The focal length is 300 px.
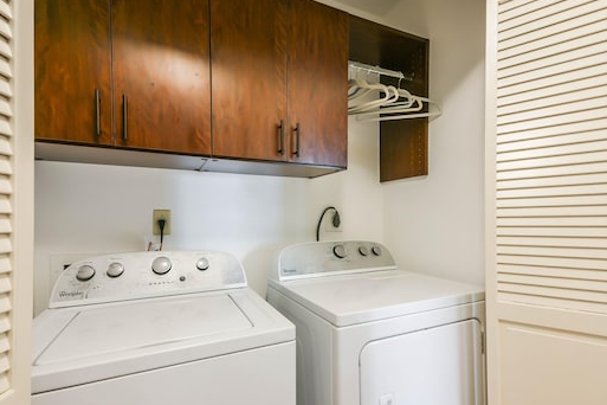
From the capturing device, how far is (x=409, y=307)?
112cm

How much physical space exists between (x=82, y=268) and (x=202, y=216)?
588 mm

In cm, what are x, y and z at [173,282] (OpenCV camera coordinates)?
(-56, 35, 128)

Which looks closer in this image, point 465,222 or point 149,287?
point 149,287

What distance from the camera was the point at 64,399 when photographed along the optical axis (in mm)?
664

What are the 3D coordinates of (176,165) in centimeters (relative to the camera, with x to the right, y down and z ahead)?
(-61, -18, 147)

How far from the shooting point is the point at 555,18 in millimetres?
1076

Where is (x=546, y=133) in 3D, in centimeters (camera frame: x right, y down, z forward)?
(87, -24, 108)

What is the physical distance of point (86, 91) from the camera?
41.0 inches

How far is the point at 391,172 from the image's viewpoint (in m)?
2.05

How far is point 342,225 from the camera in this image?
6.45 feet

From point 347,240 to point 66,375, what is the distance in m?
1.41

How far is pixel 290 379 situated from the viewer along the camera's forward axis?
894 millimetres

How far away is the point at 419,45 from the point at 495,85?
2.68 ft

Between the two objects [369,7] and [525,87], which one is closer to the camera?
[525,87]

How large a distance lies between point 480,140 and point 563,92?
1.66 feet

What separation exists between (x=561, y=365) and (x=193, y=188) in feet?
5.76

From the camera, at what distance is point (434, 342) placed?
1164 mm

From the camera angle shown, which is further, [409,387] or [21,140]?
[409,387]

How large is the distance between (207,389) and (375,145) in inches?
70.9

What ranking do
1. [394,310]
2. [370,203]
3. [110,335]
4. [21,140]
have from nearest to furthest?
[21,140]
[110,335]
[394,310]
[370,203]

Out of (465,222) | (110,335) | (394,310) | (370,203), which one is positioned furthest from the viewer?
(370,203)

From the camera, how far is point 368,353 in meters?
1.03
